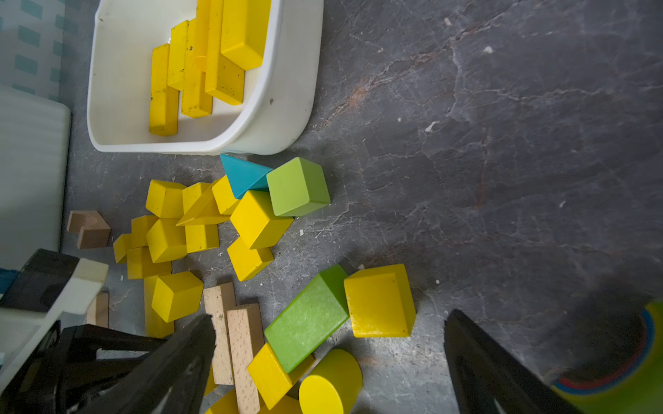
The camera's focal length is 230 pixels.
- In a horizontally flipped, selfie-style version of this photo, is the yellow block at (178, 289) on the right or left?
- right
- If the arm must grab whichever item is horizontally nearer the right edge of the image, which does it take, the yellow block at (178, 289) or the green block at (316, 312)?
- the green block
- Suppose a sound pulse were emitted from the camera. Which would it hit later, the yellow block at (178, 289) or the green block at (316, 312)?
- the yellow block
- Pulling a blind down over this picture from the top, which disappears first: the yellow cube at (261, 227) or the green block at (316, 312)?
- the yellow cube
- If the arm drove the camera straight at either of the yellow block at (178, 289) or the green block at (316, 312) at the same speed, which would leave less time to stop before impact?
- the green block
